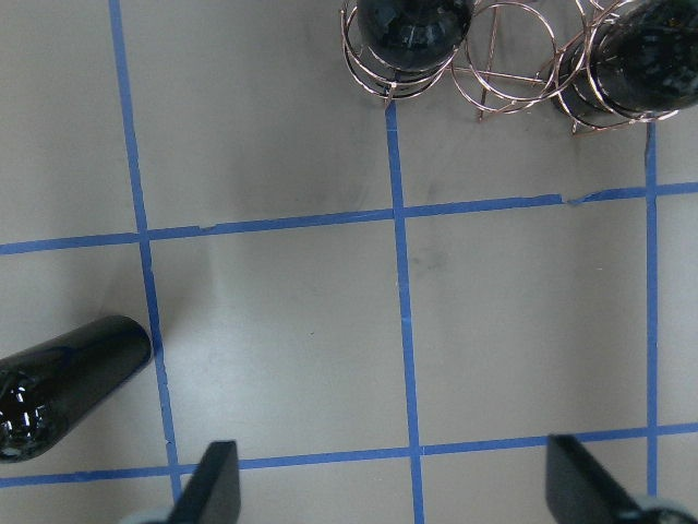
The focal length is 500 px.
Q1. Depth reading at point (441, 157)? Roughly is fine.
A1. 467 millimetres

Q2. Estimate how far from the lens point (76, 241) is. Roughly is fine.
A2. 480 millimetres

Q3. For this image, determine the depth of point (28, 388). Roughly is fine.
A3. 334 millimetres

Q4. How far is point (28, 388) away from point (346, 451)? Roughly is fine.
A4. 290 millimetres

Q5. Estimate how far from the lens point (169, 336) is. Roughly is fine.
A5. 492 millimetres

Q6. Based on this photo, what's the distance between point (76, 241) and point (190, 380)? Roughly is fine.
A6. 171 millimetres

